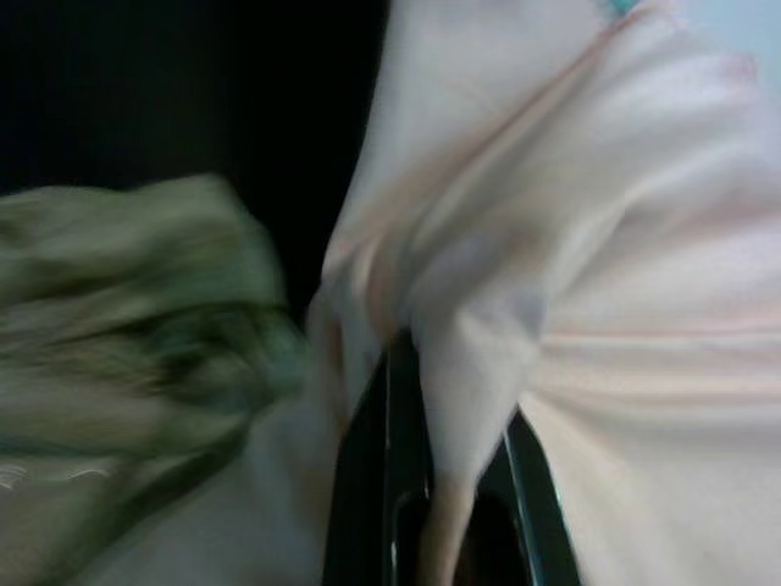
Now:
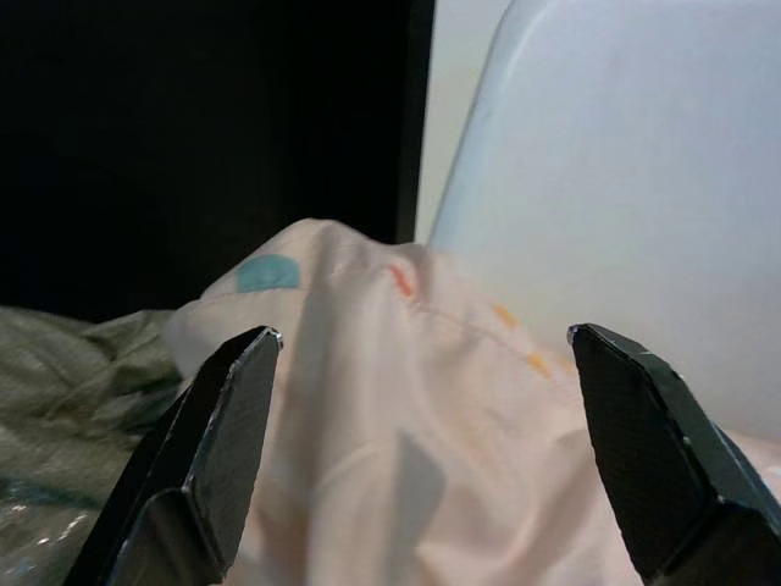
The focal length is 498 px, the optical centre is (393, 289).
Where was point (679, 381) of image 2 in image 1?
on the gripper
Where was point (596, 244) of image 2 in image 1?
out of view
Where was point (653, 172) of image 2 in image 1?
out of view
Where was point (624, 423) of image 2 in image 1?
on the gripper
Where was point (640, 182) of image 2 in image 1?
out of view
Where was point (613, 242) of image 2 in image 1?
out of view
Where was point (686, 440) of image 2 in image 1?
on the gripper
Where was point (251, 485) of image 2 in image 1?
on the gripper
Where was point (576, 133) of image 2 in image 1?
out of view
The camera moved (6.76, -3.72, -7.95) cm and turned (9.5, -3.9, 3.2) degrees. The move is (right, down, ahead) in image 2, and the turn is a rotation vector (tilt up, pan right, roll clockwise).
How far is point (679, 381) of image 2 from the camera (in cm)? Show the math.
Same point in image 1: it moves with the camera, so can't triangulate
Estimated depth ~ 8.3 cm
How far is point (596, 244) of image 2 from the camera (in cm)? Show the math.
Same point in image 1: out of view, so can't triangulate
Estimated depth ~ 30.0 cm
